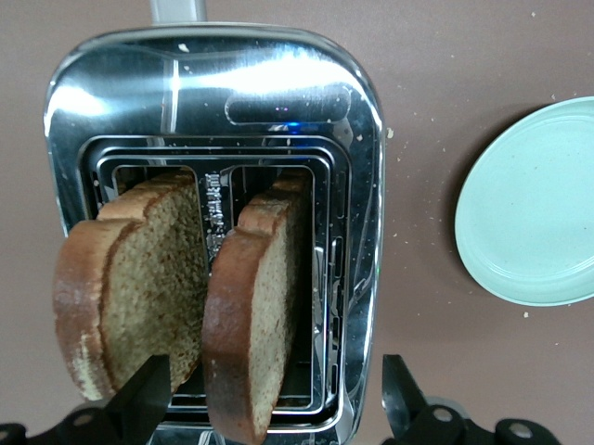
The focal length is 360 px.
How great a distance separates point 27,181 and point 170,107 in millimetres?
291

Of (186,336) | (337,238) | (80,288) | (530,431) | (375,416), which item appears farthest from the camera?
(375,416)

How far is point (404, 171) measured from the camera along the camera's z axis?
33.7cm

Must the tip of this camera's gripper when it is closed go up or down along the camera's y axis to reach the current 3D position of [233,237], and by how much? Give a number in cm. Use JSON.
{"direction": "up", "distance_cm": 5.8}

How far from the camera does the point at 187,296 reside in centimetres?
19.2

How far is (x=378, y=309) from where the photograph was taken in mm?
392

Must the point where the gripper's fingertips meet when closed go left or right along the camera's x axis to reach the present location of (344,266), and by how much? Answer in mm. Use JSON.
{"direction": "right", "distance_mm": 32}

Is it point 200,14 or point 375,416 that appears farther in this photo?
point 375,416

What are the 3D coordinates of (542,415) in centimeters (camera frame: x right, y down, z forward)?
(30.1, 23.5, 44.3)

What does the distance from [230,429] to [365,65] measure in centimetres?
28.6

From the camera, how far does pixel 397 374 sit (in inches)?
5.10

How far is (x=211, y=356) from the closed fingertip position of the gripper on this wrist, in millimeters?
42

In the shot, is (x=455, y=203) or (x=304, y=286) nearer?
(x=304, y=286)

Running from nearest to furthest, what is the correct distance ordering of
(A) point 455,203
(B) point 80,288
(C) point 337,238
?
(B) point 80,288, (C) point 337,238, (A) point 455,203

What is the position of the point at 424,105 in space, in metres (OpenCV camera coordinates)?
(0.110, -0.107, 0.316)

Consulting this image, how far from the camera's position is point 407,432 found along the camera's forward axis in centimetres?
9.5

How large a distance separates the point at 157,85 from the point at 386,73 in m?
0.224

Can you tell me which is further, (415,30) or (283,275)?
(415,30)

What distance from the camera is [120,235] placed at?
138 mm

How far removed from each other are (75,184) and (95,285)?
56 millimetres

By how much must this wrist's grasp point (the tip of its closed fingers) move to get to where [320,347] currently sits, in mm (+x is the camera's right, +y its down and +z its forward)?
(21, 2, 26)

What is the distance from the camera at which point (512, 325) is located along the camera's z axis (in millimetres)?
397

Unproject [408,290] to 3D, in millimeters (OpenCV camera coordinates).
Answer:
(116, 68, 383)

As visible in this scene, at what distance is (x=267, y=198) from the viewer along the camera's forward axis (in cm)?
17.3

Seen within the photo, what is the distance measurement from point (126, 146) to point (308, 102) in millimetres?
79

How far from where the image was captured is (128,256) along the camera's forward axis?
0.142 m

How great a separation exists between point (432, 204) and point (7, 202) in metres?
0.418
